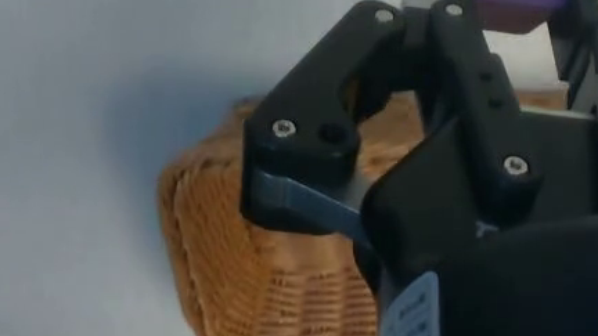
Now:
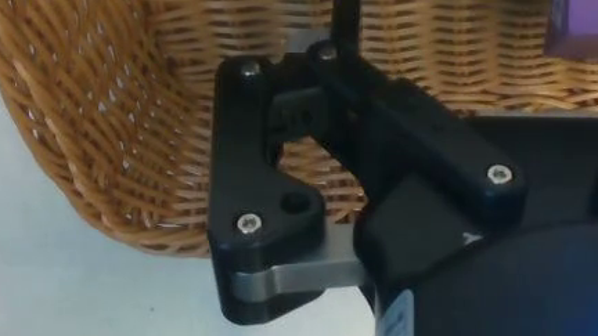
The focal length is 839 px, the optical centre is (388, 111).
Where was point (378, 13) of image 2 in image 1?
hidden
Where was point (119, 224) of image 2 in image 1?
out of view
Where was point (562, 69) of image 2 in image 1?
hidden
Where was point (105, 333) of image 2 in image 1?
out of view
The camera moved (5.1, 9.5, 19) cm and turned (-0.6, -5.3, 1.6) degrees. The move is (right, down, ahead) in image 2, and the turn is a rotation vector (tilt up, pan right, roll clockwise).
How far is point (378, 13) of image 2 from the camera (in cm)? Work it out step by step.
Same point in image 1: hidden, so can't triangulate
Depth ≈ 29.4 cm
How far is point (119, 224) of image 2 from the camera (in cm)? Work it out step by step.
Same point in image 1: out of view, so can't triangulate
Depth ≈ 30.0 cm
